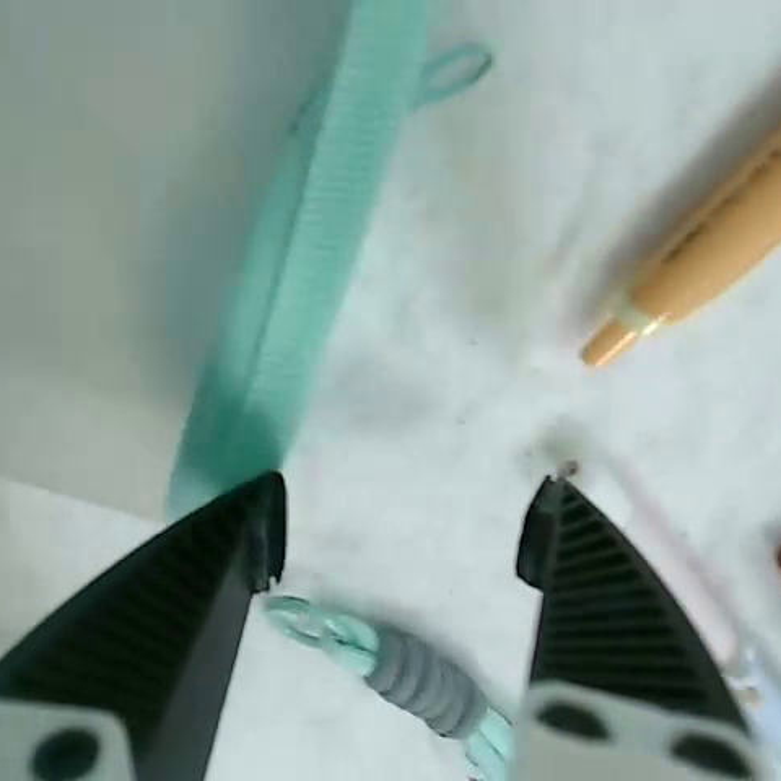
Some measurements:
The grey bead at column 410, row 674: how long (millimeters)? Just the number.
33
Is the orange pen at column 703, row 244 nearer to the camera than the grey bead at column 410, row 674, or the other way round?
orange pen
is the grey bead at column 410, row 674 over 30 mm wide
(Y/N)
N.
